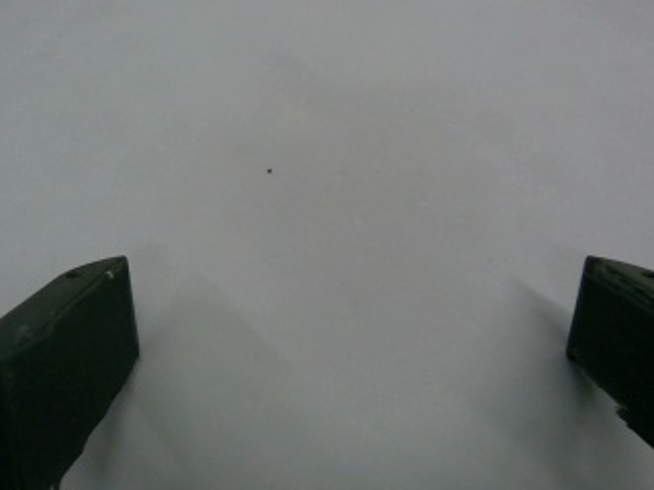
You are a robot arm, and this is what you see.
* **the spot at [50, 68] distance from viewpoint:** 13.3 centimetres
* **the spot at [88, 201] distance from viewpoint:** 11.3 centimetres
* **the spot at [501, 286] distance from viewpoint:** 10.6 centimetres
